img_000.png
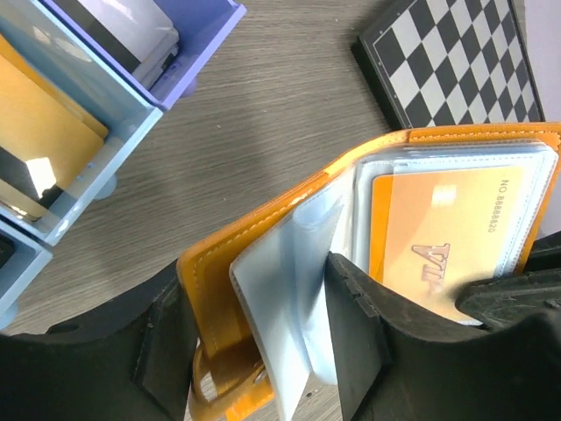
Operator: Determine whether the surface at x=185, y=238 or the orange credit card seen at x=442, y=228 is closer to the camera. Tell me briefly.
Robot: The orange credit card seen at x=442, y=228 is nearer.
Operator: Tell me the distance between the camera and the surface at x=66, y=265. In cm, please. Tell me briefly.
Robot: That's 21.6 centimetres.
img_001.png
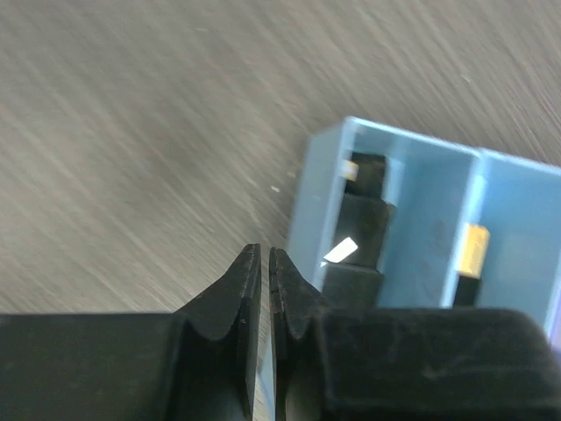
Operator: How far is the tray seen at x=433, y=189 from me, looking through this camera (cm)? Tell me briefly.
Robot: Roughly 22.3 centimetres from the viewpoint.
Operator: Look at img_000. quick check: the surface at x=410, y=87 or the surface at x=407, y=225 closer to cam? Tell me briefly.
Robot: Closer: the surface at x=407, y=225
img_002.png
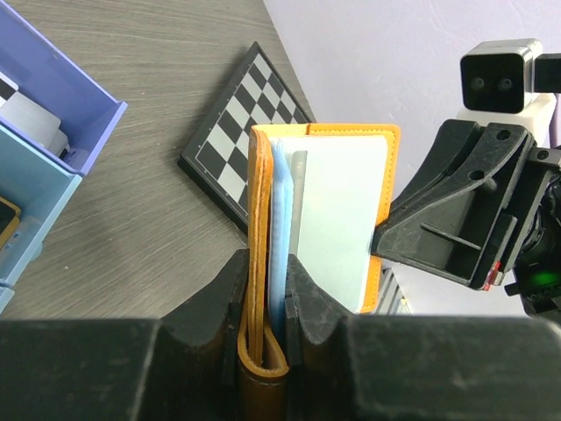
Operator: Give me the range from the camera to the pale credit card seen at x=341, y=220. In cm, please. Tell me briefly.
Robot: Approximately 18.3 centimetres.
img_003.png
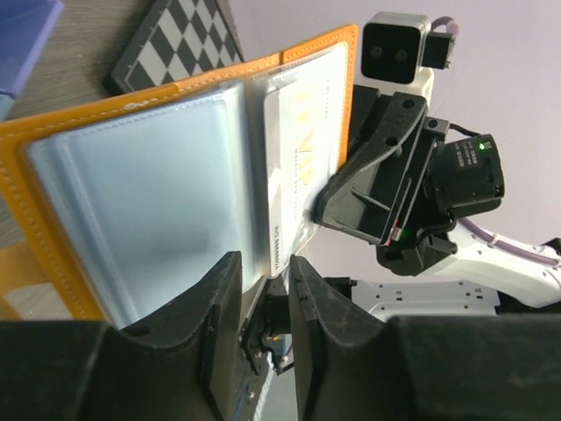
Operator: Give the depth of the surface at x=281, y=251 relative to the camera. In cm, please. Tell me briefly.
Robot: Roughly 17.4 centimetres.
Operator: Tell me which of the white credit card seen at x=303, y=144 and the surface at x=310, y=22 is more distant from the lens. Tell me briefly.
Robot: It's the surface at x=310, y=22.
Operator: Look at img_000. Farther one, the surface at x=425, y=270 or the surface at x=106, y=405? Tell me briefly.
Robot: It would be the surface at x=425, y=270.
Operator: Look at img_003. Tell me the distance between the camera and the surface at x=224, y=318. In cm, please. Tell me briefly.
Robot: I'd estimate 9.3 centimetres.
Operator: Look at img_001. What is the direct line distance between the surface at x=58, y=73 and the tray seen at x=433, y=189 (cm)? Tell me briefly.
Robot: Best guess: 22.1 centimetres.
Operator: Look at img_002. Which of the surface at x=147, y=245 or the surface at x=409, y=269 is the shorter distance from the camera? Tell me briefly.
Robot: The surface at x=147, y=245 is in front.
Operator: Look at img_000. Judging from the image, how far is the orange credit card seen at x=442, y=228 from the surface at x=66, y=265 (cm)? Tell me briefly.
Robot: Best guess: 20.1 centimetres.
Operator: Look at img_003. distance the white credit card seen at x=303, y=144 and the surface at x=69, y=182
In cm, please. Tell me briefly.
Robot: Straight line: 9.9 centimetres.
